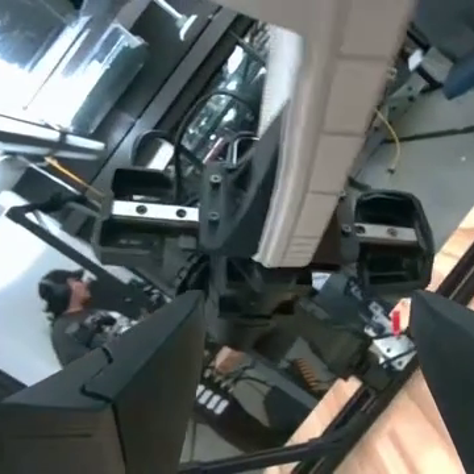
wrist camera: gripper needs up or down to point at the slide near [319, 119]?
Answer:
up
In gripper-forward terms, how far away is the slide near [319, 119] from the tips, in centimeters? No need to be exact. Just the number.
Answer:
5
